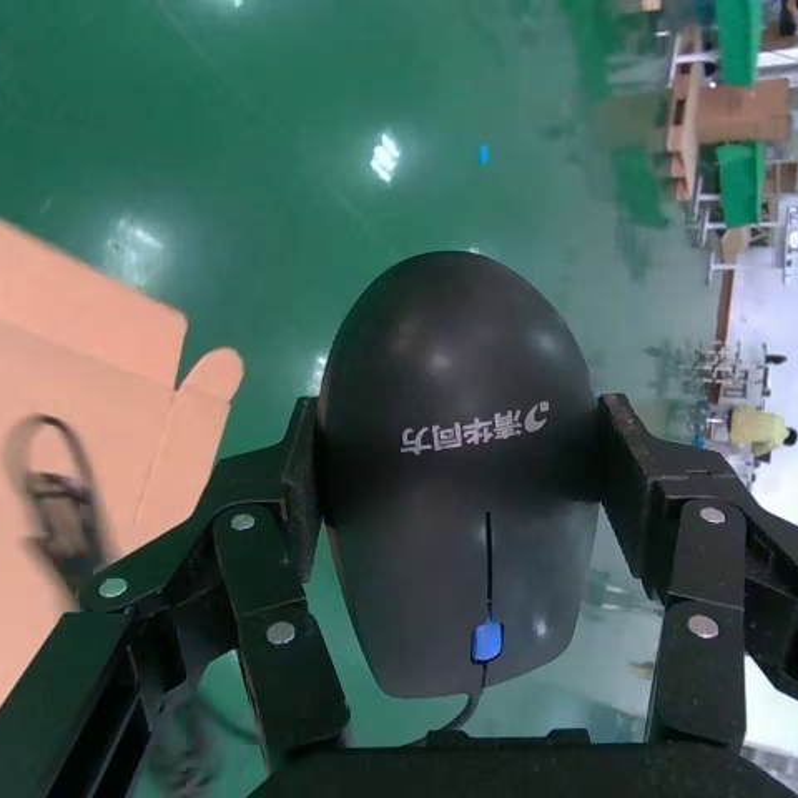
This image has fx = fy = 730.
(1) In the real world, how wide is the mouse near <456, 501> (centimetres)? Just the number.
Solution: 6
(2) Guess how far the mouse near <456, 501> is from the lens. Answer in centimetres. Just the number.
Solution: 13
